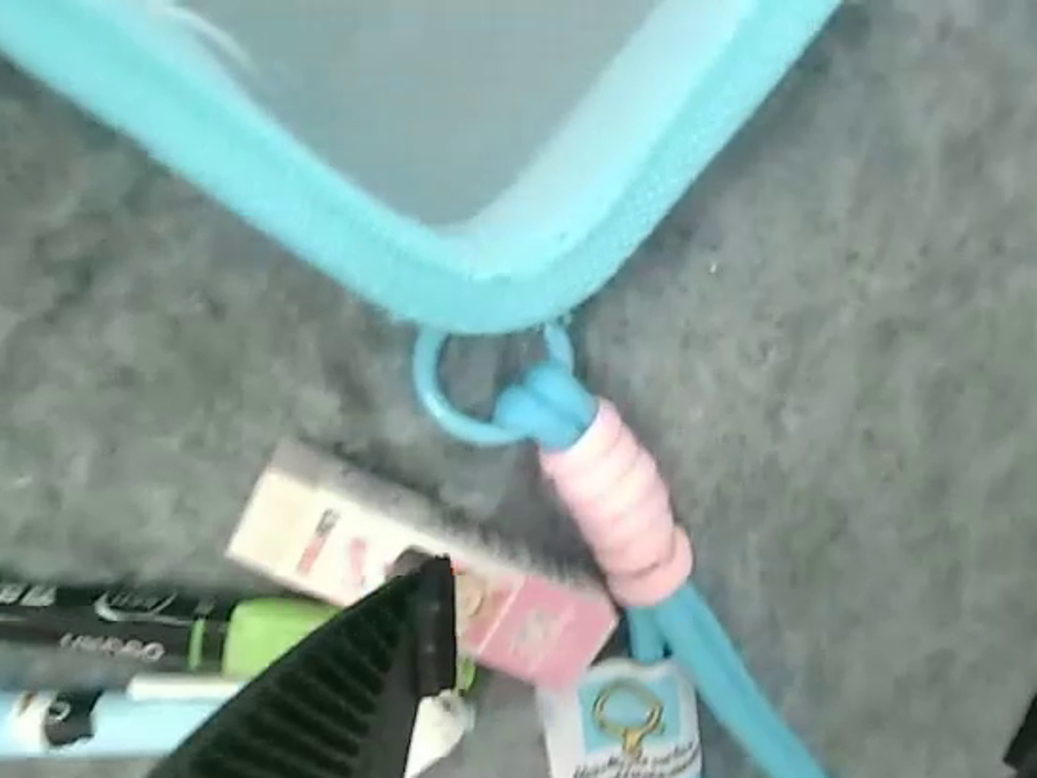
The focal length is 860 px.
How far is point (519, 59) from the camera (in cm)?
13.0
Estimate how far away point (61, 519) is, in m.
0.142
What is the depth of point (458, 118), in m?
0.132
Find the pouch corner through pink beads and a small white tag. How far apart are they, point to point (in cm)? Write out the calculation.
Pouch corner through pink beads: pixel (615, 493), depth ≈ 14.1 cm
Small white tag: pixel (623, 727), depth ≈ 16.7 cm
Offset in the image plane ≈ 4.7 cm
Depth offset = 16.7 - 14.1 = 2.6 cm
Straight-line distance = √(offset in the image plane² + depth offset²) = √(4.7² + 2.6²) = 5.4 cm
